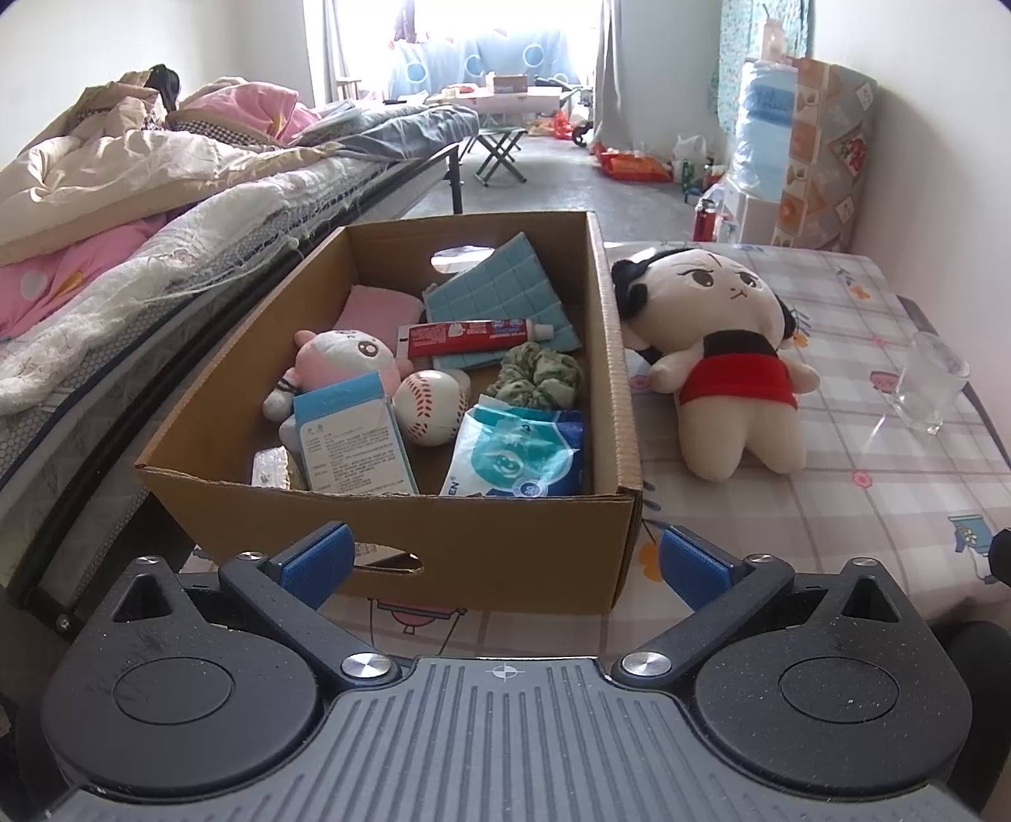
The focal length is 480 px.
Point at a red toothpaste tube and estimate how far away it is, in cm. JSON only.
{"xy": [474, 334], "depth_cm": 43.1}
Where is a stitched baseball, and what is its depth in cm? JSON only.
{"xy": [433, 408], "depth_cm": 32.9}
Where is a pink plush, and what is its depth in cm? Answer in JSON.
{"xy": [341, 363], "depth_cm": 34.1}
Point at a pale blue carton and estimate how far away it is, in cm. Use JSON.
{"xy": [356, 446], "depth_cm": 29.6}
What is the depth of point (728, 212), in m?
1.22
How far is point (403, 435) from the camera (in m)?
0.34
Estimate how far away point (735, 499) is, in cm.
29.6
